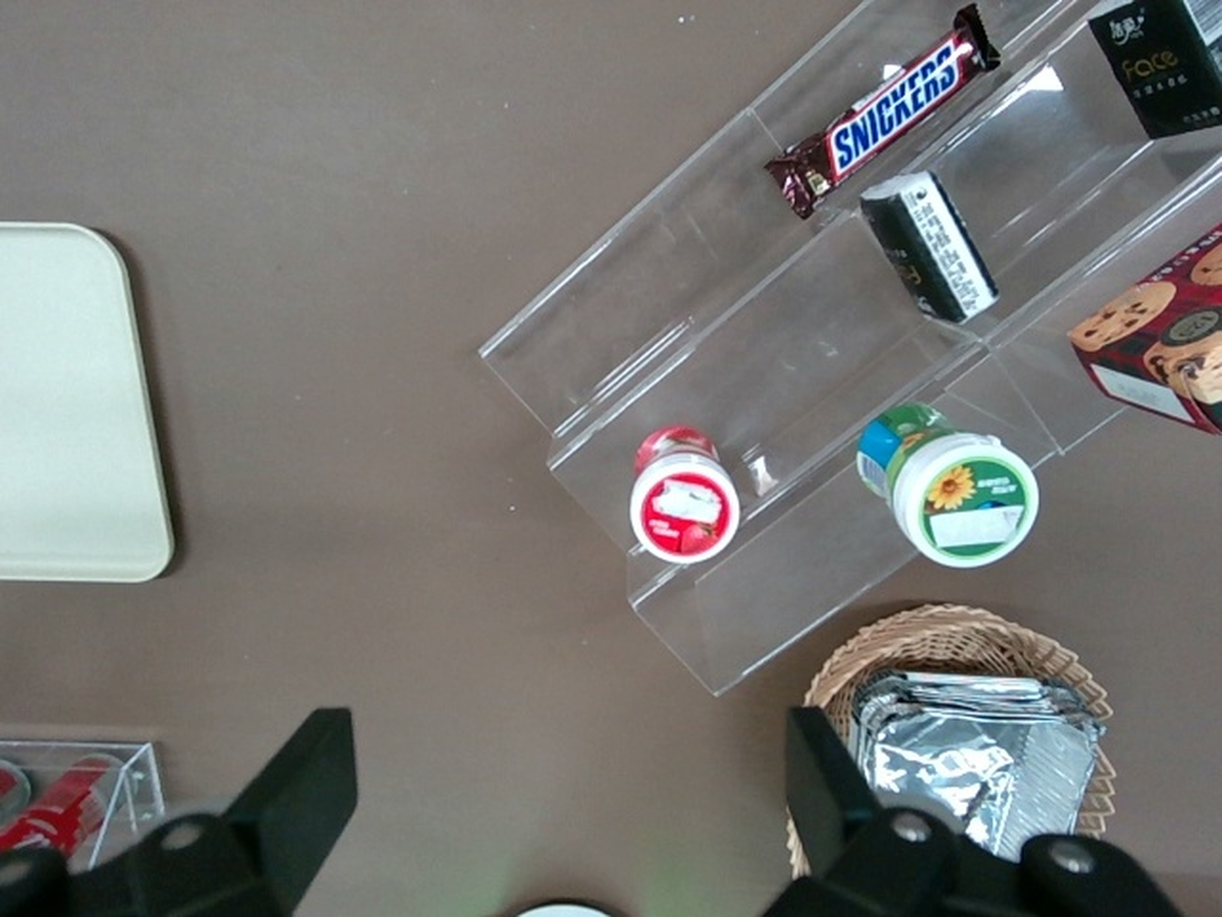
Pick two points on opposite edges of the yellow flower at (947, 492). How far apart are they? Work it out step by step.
Real size ≈ 2.0 cm
Edge pixels: (931, 505), (971, 475)
Size in the image = √((971 - 931)² + (505 - 475)²) = 50 px
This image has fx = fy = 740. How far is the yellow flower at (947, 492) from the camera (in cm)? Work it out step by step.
Distance = focal length · real size / size in the image = 740 · 2.0 / 50 = 29.6 cm
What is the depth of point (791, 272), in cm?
49.4
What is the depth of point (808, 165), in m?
0.442
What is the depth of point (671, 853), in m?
0.641
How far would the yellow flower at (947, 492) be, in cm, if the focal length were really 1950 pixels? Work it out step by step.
Distance = focal length · real size / size in the image = 1950 · 2.0 / 50 = 78.0 cm
